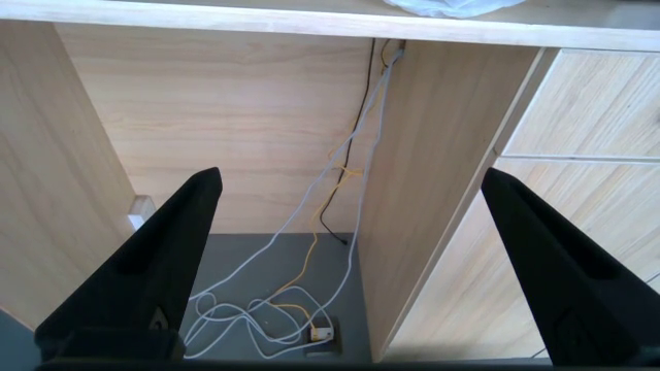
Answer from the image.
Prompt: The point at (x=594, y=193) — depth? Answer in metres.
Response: That's 0.444 m.

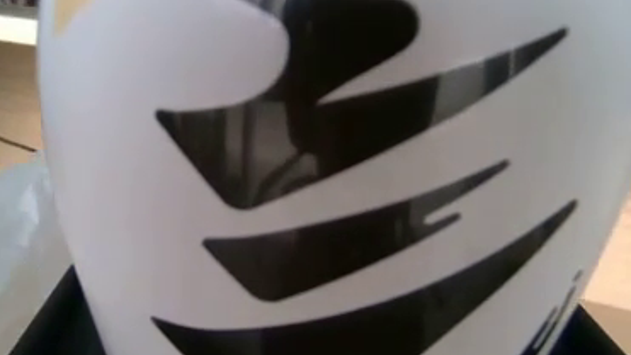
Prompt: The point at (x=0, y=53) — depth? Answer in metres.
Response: That's 0.512 m.

